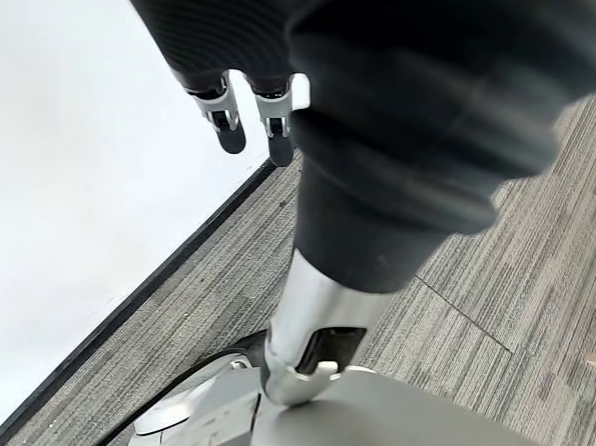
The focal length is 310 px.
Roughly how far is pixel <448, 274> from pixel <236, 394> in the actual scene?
approx. 58.9 centimeters
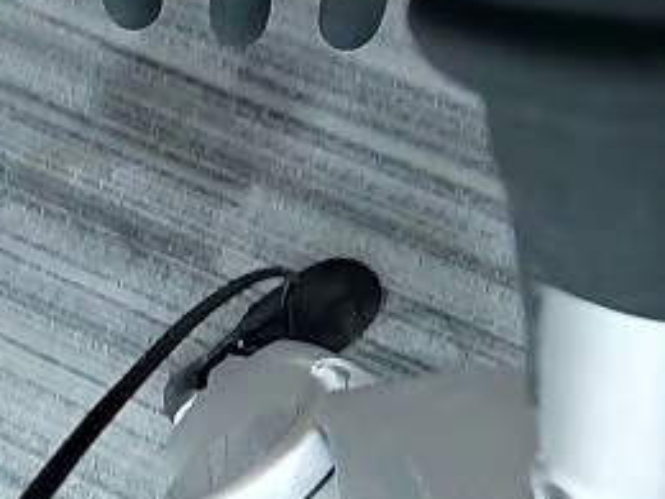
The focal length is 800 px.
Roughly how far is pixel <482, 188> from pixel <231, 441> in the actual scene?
approx. 38.1 centimeters
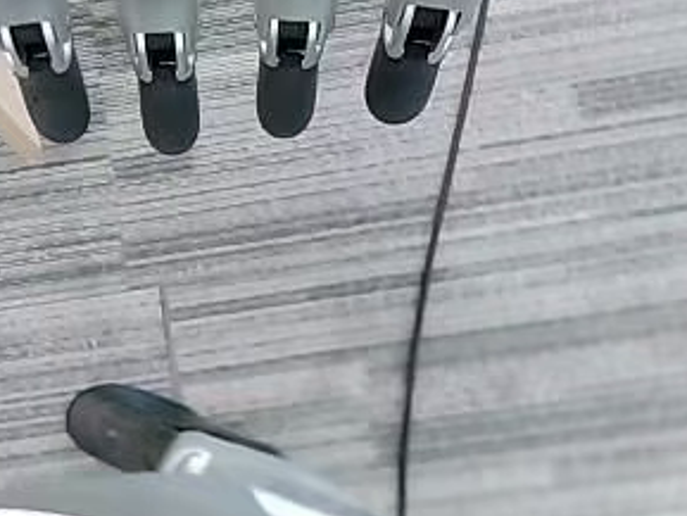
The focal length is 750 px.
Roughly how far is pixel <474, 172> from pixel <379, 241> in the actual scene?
approx. 9.3 centimeters
